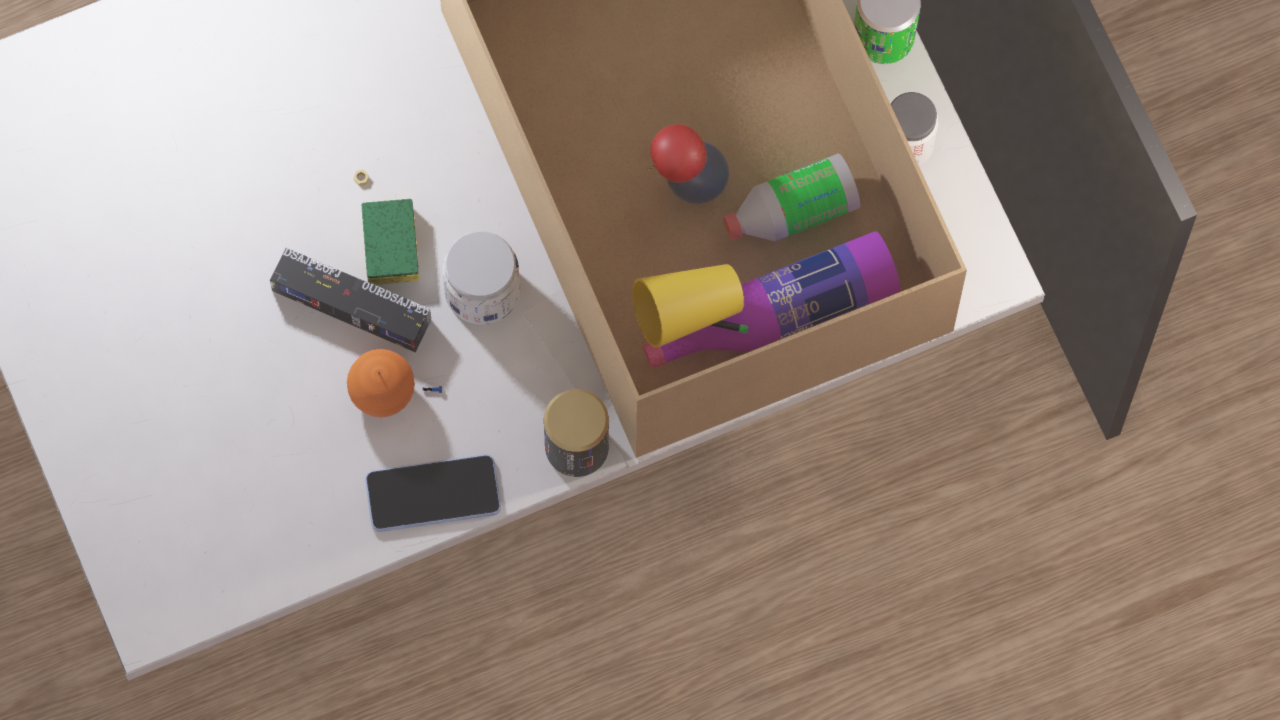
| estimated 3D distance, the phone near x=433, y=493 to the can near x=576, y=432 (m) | 0.2 |
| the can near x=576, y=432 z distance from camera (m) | 5.4 |
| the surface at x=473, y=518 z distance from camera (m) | 5.4 |
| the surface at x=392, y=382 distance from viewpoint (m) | 5.4 |
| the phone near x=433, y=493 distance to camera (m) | 5.4 |
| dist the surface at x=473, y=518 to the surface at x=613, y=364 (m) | 0.3 |
